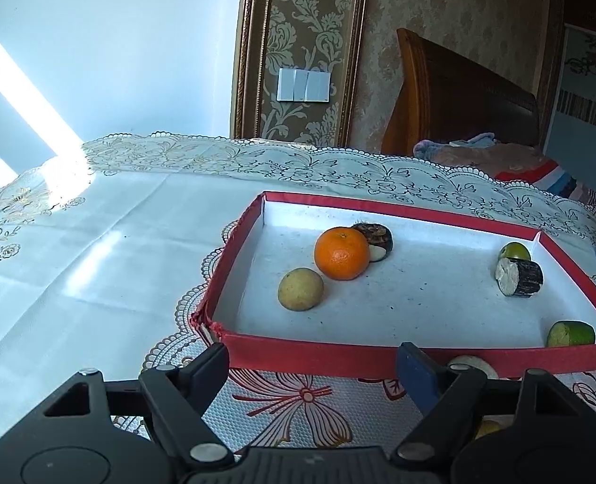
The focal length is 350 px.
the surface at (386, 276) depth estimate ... 28.5 cm
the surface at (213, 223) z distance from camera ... 33.8 cm
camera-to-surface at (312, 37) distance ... 84.2 cm
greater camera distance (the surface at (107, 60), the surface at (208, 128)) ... The surface at (208, 128)
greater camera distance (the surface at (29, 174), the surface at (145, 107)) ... The surface at (145, 107)
